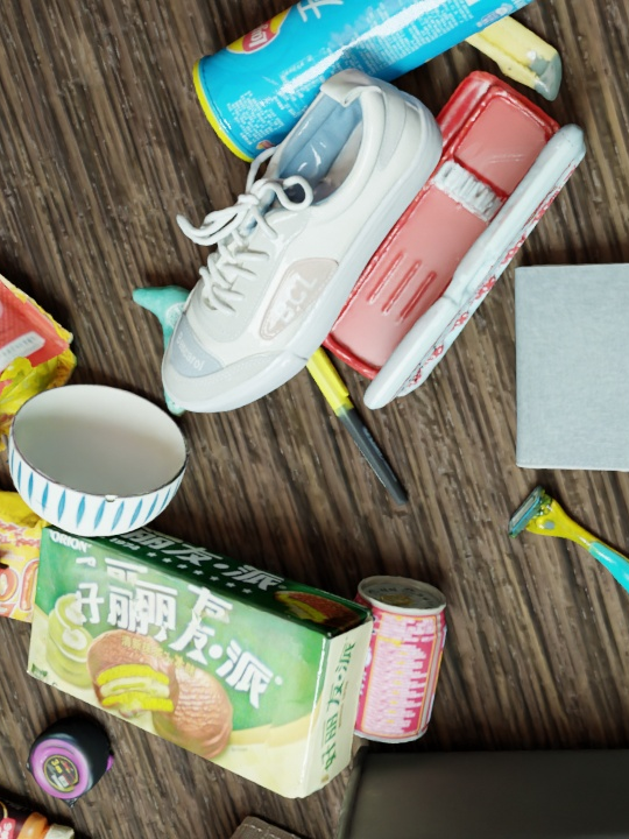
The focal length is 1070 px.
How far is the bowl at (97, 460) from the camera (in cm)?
72.3
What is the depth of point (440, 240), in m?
0.603
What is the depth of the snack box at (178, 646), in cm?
71.9
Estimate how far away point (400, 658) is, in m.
0.686
